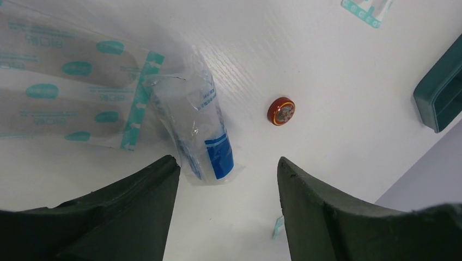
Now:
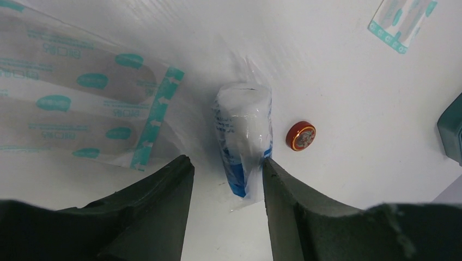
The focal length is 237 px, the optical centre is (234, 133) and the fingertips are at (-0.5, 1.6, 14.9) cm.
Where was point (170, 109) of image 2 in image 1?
[154, 91]
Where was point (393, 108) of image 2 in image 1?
[370, 81]
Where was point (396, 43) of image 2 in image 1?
[369, 17]
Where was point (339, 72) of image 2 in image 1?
[315, 48]
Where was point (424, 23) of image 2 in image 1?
out of view
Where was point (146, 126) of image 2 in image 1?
[132, 109]
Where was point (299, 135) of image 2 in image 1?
[279, 110]
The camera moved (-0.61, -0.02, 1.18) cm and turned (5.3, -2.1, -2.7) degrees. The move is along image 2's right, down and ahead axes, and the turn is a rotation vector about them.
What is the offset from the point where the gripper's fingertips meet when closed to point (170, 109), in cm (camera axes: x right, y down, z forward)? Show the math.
Match in image 1: (154, 91)
Lens distortion: small
Without the rotation = (154, 91) rotated by (-5.3, 2.1, 2.7) degrees = (166, 110)
Shift in x = 166 - 170 = -4 px, too small to triangulate
Depth by eye ≈ 13.4 cm
Right of the camera = (x - centre x) × depth / focal length = (170 - 234) × 13.4 / 237 = -3.6 cm
Down from the camera = (y - centre y) × depth / focal length = (109 - 133) × 13.4 / 237 = -1.4 cm
Offset = (right, down, depth) - fingertips = (-3.6, -1.4, 13.4) - (-0.5, 1.6, 14.9) = (-3.1, -3.0, -1.5) cm
Between the fingers? no
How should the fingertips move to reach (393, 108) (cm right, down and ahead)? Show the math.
Match in image 1: (370, 81)
Lens distortion: small
Without the rotation = (370, 81) rotated by (-5.3, 2.1, 2.7) degrees = (381, 109)
Shift in x = 381 - 393 = -12 px
Pixels from centre = 381 - 234 = 147 px
Depth = (focal length × move right - pixels from centre × move ahead) / shift = (237 × (-0.61) - 147 × 1.18) / (-12) = (-144.57 - 173.46) / (-12) = -318.03 / (-12) = 26.5 cm
Right of the camera ≈ 18.0 cm
Down from the camera ≈ -2.8 cm
Offset = (right, down, depth) - fingertips = (18.0, -2.8, 26.5) - (-0.5, 1.6, 14.9) = (18.5, -4.4, 11.6) cm
Between the fingers? no
